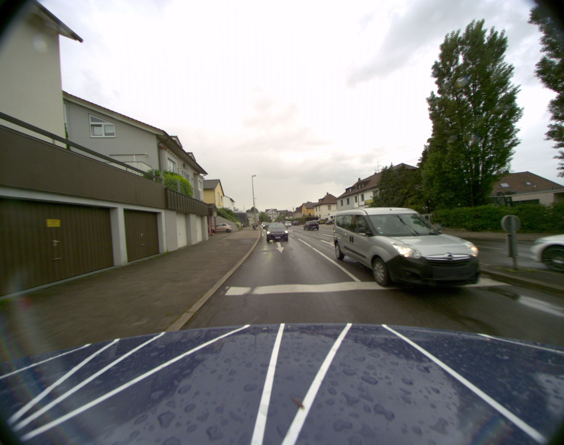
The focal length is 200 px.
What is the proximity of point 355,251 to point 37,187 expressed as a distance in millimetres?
8113

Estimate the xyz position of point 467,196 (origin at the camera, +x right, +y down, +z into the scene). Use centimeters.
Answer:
(1479, -225, 1590)

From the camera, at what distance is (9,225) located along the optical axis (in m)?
4.42

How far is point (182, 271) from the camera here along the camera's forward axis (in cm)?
672

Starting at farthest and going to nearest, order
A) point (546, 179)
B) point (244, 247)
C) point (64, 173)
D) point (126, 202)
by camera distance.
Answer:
point (546, 179) → point (244, 247) → point (126, 202) → point (64, 173)

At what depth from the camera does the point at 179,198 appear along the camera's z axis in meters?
12.2

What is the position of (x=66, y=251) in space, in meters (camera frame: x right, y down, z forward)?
(-6.16, 0.75, 5.62)

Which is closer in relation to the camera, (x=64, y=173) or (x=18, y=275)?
(x=18, y=275)

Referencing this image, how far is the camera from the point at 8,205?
173 inches

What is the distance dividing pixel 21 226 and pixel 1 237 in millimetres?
434

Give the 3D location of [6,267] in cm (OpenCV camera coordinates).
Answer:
(-606, 95, 435)

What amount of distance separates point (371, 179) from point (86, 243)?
4504 cm

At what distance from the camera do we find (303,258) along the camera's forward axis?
29.5ft

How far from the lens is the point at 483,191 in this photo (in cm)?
1519

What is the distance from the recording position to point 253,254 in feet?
33.8

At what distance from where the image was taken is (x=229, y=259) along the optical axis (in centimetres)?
879

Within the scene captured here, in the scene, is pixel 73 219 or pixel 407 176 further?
pixel 407 176

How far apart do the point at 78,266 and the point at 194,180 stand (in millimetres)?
24030

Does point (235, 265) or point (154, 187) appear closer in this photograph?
point (235, 265)

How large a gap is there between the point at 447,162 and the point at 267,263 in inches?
648

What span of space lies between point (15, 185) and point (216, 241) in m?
13.3

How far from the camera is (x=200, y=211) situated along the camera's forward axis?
16.3 meters

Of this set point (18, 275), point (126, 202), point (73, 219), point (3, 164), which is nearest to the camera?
point (3, 164)
